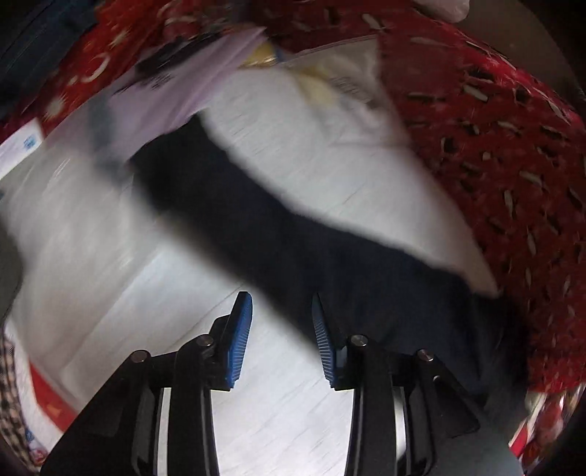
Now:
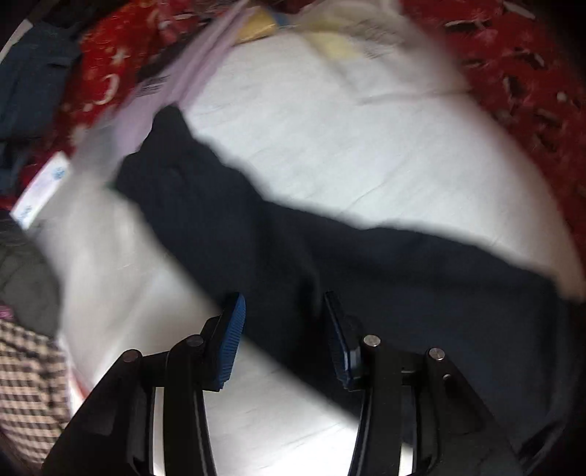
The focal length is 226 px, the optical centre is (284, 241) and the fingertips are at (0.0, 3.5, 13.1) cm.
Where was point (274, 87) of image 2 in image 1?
[268, 116]
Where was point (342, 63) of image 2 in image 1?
[322, 109]
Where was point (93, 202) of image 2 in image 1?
[77, 179]
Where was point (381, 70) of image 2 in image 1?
[351, 121]
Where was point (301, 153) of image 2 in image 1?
[287, 174]
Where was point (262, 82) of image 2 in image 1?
[258, 109]
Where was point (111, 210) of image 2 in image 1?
[102, 190]
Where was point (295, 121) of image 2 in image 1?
[283, 148]
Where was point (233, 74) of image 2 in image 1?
[235, 95]
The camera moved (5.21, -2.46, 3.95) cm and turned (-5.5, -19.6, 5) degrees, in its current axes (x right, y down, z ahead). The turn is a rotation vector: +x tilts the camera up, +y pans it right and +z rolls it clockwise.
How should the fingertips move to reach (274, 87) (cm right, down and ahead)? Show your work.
Match in image 1: (268, 116)
Lens distortion: noticeable, but triangulation still works here
With the camera's turn undone = (268, 116) rotated by (5.5, 19.6, -5) degrees = (335, 80)
Disparity in x = 335 - 274 = 61 px
Pixels from centre = 335 - 284 = 51 px
Depth = (focal length × move right - pixels from centre × move ahead) / disparity = (226 × 5.21 - 51 × 3.95) / 61 = (1177.46 - 201.45) / 61 = 976.01 / 61 = 16.0 cm
Right of the camera ≈ -0.9 cm
Down from the camera ≈ -13.2 cm
Offset = (right, down, depth) - fingertips = (-0.9, -13.2, 16.0) - (0.0, 3.5, 13.1) = (-0.9, -16.7, 2.9) cm
Between the fingers? no
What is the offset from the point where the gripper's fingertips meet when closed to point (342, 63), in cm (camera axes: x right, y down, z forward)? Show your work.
Match in image 1: (322, 109)
Lens distortion: too large to triangulate
Depth by eye ≈ 15.3 cm
Right of the camera ≈ 5.3 cm
Down from the camera ≈ -16.3 cm
Offset = (right, down, depth) - fingertips = (5.3, -16.3, 15.3) - (0.0, 3.5, 13.1) = (5.3, -19.8, 2.2) cm
Between the fingers? no
